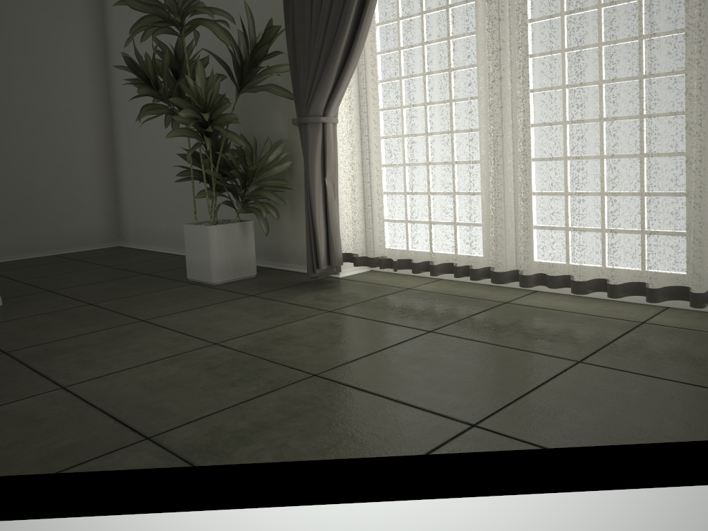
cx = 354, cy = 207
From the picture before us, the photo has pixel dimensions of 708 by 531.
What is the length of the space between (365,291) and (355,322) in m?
0.62

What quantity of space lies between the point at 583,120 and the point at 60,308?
2.72 m

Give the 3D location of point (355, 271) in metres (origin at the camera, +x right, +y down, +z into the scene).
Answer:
(0.01, 0.40, 3.79)

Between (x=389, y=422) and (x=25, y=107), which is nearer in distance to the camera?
(x=389, y=422)

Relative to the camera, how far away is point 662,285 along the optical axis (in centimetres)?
234

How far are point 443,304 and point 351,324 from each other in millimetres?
513

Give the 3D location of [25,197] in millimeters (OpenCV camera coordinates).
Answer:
(-2801, -89, 5212)

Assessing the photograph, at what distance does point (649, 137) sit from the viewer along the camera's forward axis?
7.53ft

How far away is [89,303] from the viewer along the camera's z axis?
3271 mm

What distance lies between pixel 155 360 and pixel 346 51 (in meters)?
1.79

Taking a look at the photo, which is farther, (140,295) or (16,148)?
(16,148)

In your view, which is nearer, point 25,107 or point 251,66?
point 251,66

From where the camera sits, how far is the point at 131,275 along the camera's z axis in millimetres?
4102

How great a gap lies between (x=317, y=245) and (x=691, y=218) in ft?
5.84

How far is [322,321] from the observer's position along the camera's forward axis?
8.79ft

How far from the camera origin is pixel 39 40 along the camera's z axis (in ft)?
17.3

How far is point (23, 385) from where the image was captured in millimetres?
2041

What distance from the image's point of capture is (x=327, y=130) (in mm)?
3335

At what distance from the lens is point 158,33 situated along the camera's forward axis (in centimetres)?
332

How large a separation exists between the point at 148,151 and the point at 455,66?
3.28m

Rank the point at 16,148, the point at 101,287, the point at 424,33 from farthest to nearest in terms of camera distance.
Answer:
the point at 16,148 > the point at 101,287 > the point at 424,33

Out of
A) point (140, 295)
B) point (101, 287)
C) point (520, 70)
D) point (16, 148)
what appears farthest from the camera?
point (16, 148)

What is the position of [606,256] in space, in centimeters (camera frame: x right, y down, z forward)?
(105, 20, 254)
